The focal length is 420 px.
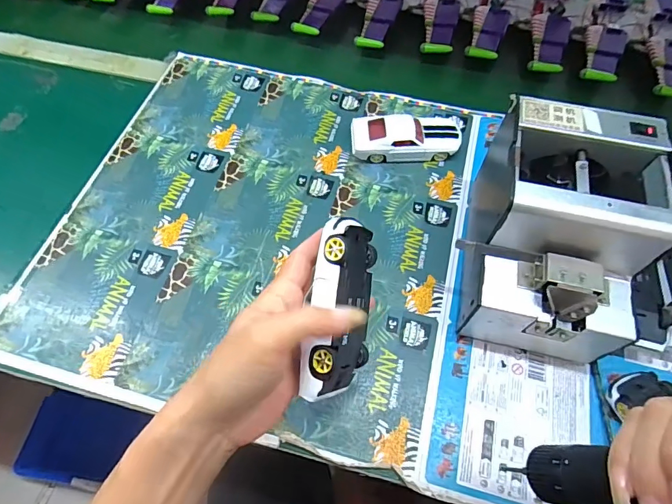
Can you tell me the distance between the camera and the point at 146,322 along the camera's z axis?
414 mm

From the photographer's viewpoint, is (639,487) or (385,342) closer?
(639,487)

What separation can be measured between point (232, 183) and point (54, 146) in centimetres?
23.1

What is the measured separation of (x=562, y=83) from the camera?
25.08 inches

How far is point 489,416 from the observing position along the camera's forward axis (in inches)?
14.73

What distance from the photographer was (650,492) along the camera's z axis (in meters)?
0.179

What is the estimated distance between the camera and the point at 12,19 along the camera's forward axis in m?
0.708

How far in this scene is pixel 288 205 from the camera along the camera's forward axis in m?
0.482

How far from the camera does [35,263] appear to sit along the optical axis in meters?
0.446

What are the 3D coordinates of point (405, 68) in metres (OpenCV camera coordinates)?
(0.108, -0.284, 0.650)

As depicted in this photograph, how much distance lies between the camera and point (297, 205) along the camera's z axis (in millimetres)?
483

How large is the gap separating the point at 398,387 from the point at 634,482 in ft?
0.710

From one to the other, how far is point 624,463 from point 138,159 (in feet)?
1.757

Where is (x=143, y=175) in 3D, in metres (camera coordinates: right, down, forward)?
(-0.229, -0.091, 0.499)

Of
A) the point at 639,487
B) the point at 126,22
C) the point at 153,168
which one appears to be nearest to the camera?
the point at 639,487

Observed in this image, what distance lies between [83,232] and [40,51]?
13.31 inches

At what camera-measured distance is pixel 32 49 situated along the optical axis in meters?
0.610

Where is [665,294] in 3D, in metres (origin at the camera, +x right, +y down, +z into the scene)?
(0.311, 0.040, 0.394)

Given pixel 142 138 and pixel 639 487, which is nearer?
pixel 639 487

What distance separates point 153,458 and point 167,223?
0.281 m

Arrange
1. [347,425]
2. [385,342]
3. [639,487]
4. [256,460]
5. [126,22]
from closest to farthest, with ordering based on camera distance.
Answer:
[639,487], [347,425], [385,342], [256,460], [126,22]

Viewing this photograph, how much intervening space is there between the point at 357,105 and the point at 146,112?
0.279 meters

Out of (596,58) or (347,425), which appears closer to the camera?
(347,425)
